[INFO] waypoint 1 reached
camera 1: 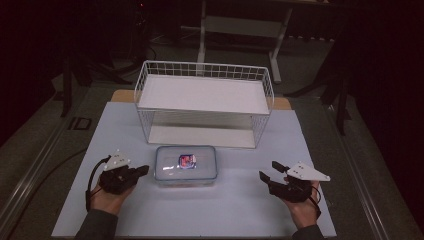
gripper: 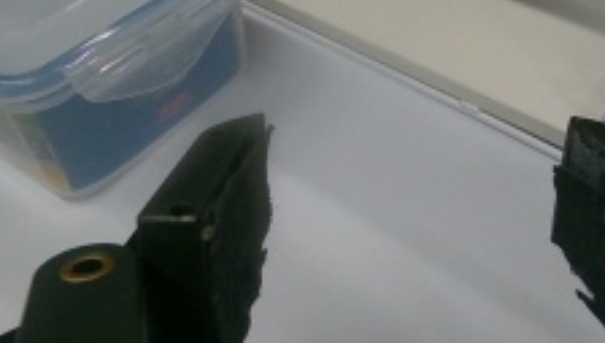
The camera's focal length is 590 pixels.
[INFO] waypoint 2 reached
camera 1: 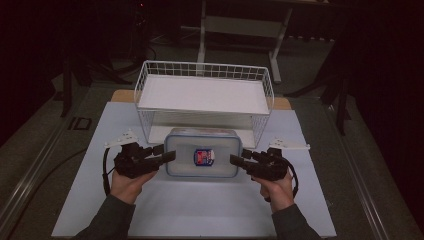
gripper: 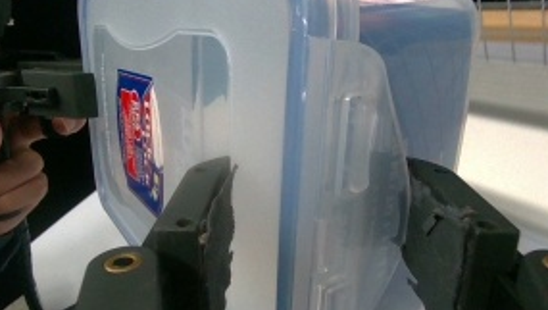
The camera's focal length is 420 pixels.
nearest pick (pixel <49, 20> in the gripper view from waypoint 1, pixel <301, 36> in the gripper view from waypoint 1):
Pixel <49, 20> in the gripper view from waypoint 1.
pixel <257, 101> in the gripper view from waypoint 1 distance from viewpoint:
29 cm.
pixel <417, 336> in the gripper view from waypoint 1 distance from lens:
20 cm.
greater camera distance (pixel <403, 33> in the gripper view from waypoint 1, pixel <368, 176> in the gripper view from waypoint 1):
Pixel <403, 33> in the gripper view from waypoint 1.
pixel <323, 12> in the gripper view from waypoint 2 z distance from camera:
8 cm.
